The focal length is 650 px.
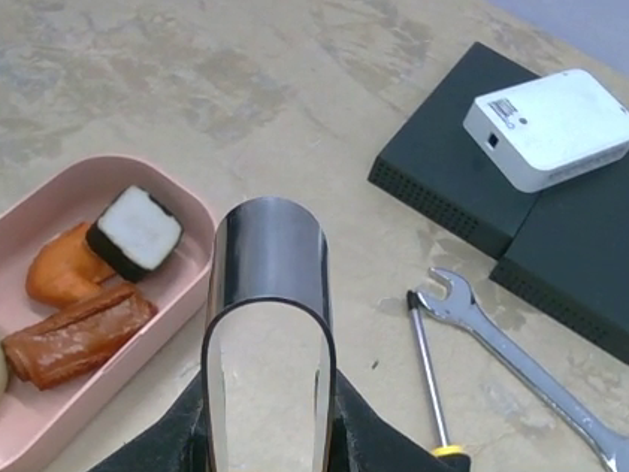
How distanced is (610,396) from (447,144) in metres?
0.19

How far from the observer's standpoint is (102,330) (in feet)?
1.03

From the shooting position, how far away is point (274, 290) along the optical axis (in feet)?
0.35

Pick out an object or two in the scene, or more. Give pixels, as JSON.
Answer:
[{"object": "lunch box", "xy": [38, 414]}]

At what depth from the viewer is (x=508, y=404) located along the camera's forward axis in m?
0.37

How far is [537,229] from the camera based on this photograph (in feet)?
1.35

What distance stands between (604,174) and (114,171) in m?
0.32

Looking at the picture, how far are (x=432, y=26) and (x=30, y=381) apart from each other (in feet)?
1.38

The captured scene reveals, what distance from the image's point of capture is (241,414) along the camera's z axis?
0.11 m

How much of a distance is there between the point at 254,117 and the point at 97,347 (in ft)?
0.69

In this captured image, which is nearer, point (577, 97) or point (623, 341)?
point (623, 341)

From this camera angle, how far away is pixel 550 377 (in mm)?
377

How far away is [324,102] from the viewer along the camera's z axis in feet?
1.57

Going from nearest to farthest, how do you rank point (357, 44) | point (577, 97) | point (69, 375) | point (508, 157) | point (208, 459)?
point (208, 459) → point (69, 375) → point (508, 157) → point (577, 97) → point (357, 44)

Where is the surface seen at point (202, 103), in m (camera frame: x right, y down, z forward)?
(-0.078, -0.091, 0.452)

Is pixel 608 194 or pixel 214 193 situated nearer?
pixel 214 193

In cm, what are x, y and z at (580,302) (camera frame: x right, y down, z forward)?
(15.5, 3.9, 38.6)

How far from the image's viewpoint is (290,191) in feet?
1.39
